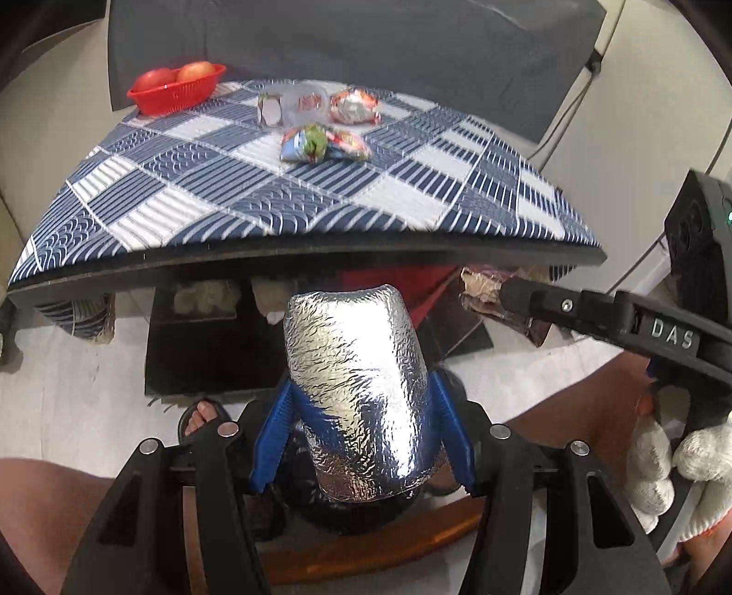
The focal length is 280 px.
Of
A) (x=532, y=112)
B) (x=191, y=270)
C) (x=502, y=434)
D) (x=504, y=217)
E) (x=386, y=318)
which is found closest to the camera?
(x=502, y=434)

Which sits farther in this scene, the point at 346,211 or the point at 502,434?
the point at 346,211

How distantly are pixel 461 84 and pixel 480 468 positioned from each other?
82.8 cm

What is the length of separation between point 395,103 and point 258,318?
1.898 feet

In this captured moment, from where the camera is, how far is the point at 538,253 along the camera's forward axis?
31.2 cm

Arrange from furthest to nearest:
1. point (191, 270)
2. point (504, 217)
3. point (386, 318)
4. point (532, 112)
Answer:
point (532, 112) > point (504, 217) > point (191, 270) > point (386, 318)

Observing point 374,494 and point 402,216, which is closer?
point 374,494

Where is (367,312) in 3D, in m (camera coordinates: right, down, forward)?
(0.001, 0.006, 0.111)

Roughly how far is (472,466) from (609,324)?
0.08 m

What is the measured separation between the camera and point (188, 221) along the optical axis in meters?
0.20

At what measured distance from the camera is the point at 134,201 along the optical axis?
0.662 feet

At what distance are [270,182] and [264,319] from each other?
1.332 ft

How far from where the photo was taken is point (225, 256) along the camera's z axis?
0.20m

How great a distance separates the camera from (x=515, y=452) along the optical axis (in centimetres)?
6.4

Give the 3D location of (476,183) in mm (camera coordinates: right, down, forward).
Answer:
(155, -162, 360)

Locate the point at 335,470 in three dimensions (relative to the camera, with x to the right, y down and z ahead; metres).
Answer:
(-0.011, 0.065, 0.093)

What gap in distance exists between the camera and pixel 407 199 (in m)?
0.28

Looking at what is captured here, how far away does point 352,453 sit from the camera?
92mm

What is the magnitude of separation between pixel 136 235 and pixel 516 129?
993 millimetres

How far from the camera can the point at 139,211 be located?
0.641 ft

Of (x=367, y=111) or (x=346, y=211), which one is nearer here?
(x=346, y=211)

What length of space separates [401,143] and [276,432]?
1.365ft

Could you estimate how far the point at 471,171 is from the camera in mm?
384
